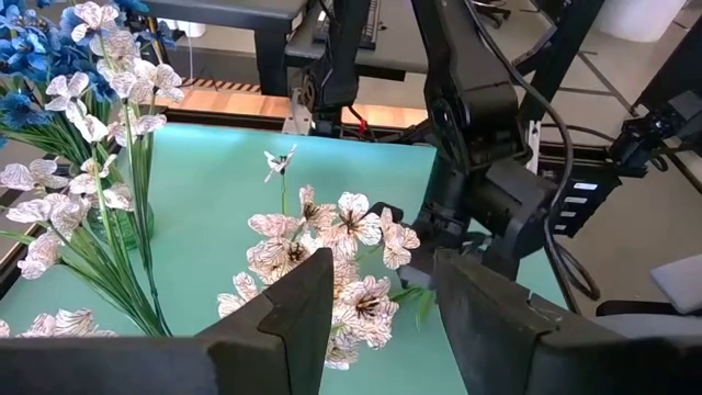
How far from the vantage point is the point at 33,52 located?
279 mm

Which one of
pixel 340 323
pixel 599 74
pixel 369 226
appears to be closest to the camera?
pixel 340 323

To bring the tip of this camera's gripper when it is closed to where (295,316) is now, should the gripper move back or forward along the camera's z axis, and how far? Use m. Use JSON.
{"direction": "back", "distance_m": 0.045}

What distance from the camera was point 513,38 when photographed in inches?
137.53

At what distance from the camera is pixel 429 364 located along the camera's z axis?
0.416 meters

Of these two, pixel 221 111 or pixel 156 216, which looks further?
pixel 221 111

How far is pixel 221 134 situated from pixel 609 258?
6.287ft

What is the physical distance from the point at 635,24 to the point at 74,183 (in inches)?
192.66

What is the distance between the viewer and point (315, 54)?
85.2cm

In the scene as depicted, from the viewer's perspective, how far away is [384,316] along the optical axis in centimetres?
15.3

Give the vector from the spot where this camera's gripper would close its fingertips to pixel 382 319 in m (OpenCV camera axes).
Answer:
(0.002, 0.032, 0.042)

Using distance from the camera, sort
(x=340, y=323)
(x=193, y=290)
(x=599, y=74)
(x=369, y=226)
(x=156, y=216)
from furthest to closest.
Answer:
(x=599, y=74), (x=156, y=216), (x=193, y=290), (x=369, y=226), (x=340, y=323)

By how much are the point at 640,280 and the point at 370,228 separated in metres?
2.050

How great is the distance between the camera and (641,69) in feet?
10.952

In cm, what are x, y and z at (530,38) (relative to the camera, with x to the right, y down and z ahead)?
(176.8, -162.6, 353.5)

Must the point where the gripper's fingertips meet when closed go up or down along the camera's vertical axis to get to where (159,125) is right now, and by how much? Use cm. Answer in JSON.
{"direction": "up", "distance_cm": 6.7}

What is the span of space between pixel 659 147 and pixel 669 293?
305mm

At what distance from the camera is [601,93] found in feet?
9.714

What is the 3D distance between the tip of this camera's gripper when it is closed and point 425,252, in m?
0.250

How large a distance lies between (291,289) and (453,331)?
4.4cm

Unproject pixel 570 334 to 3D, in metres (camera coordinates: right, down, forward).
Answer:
(0.036, 0.022, 0.058)

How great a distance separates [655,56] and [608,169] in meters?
4.079

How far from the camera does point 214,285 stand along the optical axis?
0.464 metres

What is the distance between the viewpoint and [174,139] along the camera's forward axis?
0.648m

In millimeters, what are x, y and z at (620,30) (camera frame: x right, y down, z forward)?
(2791, -1791, 3684)

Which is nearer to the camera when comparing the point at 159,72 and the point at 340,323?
the point at 340,323
